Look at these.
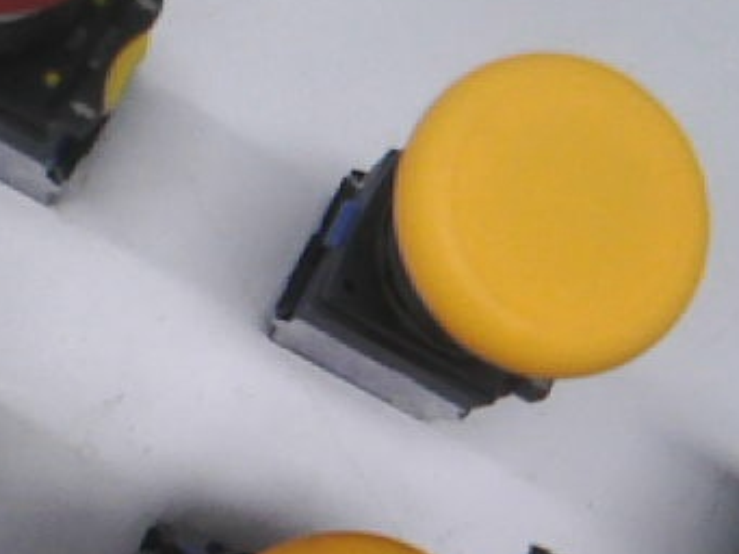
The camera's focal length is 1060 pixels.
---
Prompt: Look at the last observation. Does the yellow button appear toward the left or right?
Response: right

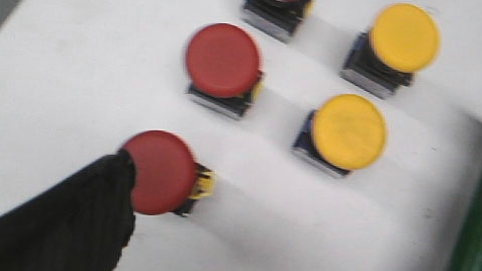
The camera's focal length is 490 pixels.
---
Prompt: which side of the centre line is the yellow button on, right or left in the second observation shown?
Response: right

